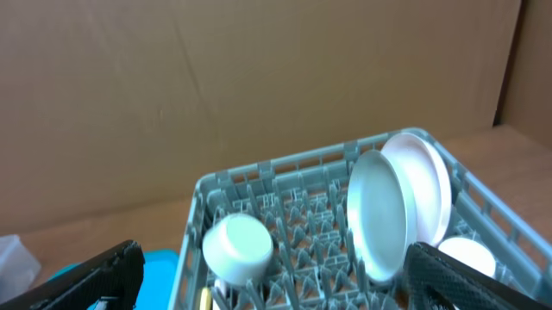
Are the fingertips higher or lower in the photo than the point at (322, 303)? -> higher
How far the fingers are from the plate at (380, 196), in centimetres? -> 36.4 cm
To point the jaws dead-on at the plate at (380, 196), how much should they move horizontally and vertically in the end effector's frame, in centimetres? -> right: 15.9 cm and down: 16.2 cm
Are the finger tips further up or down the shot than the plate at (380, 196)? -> down
